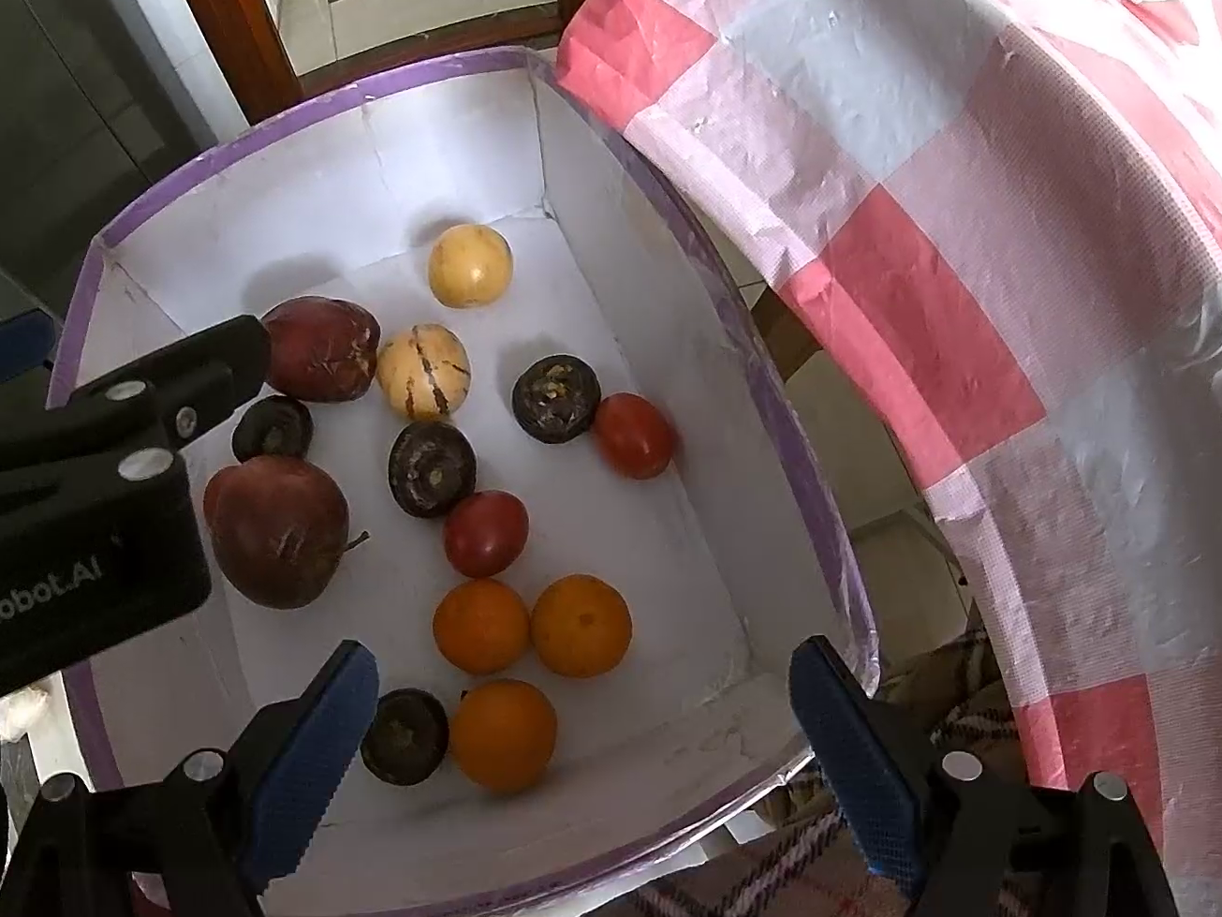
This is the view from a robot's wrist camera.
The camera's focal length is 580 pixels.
### Does the tomato seen at column 487, row 534 have a width larger than 2.1 cm?
A) Yes
B) No
A) Yes

### For moving the tomato seen at column 487, row 534 to the orange seen at column 504, row 735, state the direction in the image: up or down.
A) up
B) down
B) down

